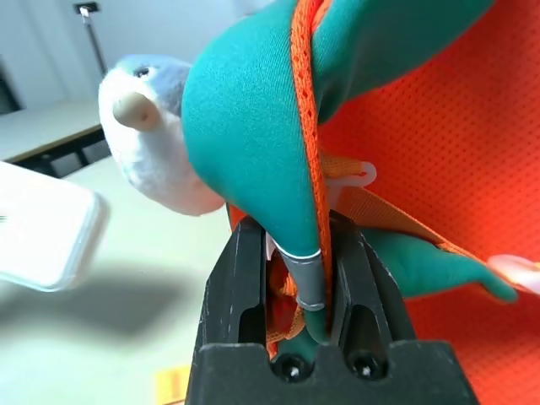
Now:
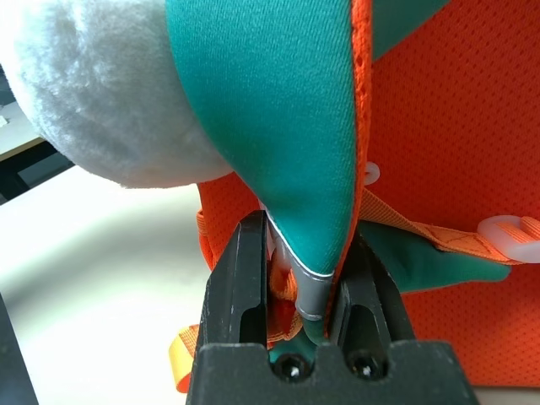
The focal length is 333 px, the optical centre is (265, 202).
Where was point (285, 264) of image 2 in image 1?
moved
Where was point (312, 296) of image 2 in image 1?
moved
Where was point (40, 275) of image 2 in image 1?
out of view
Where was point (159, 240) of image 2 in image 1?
out of view
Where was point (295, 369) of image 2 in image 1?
on the gripper
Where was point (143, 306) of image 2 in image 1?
out of view
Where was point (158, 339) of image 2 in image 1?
out of view
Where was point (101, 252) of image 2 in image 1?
out of view
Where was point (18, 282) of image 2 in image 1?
out of view
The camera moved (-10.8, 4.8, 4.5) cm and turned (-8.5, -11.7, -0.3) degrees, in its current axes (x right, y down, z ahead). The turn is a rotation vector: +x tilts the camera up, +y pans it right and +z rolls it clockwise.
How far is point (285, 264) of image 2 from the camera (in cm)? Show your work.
Match in image 1: it moved, so can't triangulate
Depth by eye ~ 9.6 cm
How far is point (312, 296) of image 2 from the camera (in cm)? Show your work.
Match in image 1: it moved, so can't triangulate
Depth by eye ~ 8.9 cm
